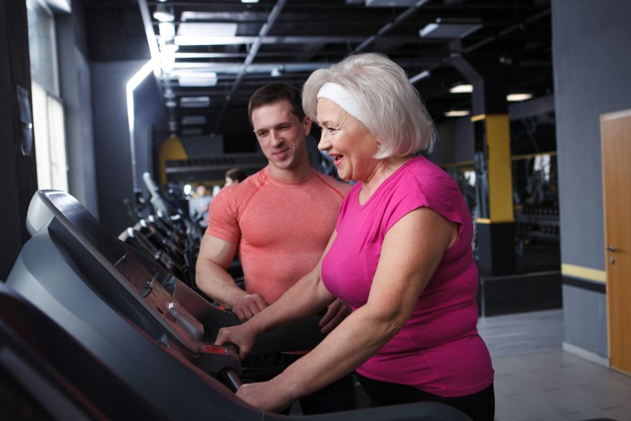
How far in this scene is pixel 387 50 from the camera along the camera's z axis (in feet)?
31.7

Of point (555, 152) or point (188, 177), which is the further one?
point (188, 177)

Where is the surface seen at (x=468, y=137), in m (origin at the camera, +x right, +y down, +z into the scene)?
(4.67, -2.24, 17.27)

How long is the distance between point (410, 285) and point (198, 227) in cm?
498

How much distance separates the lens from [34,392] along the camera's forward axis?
457 millimetres

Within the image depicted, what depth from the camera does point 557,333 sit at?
18.0ft

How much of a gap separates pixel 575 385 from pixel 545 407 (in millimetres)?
567

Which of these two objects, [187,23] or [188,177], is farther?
[188,177]

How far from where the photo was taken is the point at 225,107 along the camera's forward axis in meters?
14.8

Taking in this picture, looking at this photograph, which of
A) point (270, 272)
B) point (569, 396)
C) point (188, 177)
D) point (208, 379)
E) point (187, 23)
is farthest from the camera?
point (188, 177)

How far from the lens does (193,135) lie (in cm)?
2267

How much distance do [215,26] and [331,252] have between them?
642cm

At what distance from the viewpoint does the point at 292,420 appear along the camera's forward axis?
82 cm

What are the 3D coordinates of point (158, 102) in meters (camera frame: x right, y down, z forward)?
(-3.58, -2.46, 12.86)

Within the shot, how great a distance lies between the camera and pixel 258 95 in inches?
74.6

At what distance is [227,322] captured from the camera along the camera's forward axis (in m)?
1.44

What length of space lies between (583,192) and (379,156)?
4031mm

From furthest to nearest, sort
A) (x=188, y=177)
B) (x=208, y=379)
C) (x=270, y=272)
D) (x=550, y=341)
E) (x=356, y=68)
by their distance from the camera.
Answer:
(x=188, y=177)
(x=550, y=341)
(x=270, y=272)
(x=356, y=68)
(x=208, y=379)

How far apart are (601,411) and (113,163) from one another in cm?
588

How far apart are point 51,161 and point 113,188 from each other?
161cm

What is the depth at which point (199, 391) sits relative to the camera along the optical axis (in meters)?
0.73

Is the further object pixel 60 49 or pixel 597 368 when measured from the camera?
pixel 60 49

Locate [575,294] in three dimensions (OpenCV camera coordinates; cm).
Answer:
(223, 73, 485)
